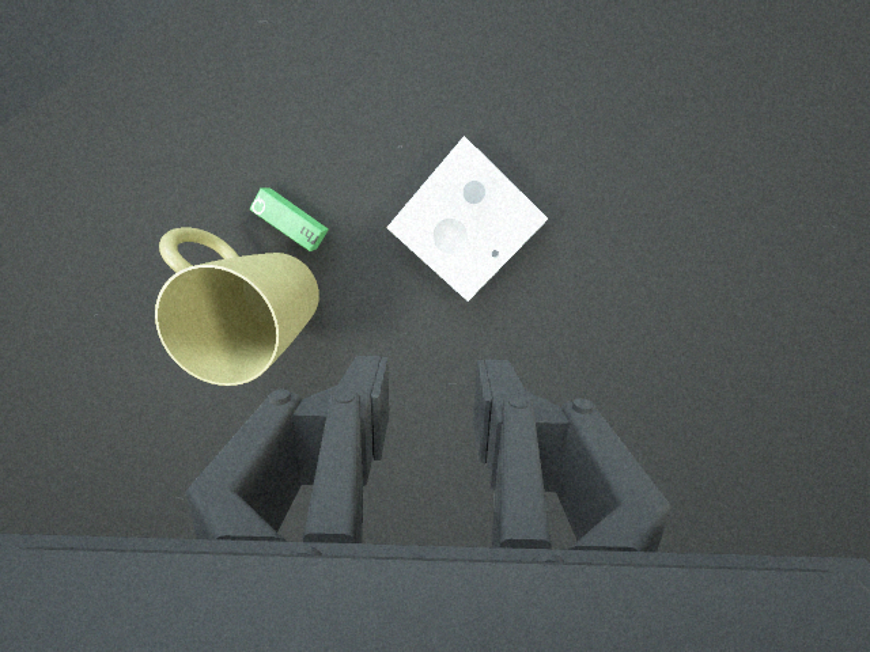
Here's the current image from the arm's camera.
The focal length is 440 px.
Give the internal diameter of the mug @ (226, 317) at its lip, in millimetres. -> 77
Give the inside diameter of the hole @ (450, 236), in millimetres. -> 26
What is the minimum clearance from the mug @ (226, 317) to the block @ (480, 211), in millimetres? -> 75
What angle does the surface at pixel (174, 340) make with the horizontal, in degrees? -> 88
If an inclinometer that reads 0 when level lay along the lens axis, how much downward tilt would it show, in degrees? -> 72
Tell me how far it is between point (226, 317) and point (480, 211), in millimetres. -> 213
